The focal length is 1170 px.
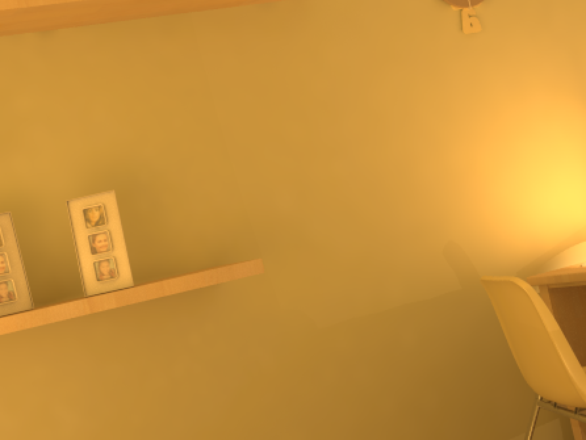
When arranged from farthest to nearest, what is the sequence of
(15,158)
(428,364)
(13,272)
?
(428,364), (15,158), (13,272)

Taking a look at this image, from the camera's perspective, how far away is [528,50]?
13.3 feet

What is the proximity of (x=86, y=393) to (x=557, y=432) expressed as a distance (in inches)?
64.4

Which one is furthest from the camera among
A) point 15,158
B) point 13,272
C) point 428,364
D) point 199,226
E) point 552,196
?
point 552,196

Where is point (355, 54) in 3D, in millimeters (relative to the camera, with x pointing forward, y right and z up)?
(3737, 197, 528)

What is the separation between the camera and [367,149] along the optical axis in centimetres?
372

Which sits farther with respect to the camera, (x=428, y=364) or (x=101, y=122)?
(x=428, y=364)

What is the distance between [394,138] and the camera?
377 cm

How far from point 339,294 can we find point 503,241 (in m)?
0.66

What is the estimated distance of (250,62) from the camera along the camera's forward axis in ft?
11.7

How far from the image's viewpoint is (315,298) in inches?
141

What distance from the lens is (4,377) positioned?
3.10 meters

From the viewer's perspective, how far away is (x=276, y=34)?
361 cm

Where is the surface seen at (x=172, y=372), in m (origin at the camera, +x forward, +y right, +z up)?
(3.33, -0.35, -0.44)

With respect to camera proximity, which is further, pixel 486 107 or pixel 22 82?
pixel 486 107

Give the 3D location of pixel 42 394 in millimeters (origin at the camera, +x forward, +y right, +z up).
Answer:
(3143, -683, -477)

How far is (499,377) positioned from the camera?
3.86 metres

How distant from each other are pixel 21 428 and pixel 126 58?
1.10 meters

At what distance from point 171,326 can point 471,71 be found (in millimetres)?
1377

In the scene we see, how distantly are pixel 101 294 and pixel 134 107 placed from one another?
67cm

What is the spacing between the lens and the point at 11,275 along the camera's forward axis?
2.97 m

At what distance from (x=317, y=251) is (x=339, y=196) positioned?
0.19 meters

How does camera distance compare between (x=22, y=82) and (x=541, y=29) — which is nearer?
(x=22, y=82)
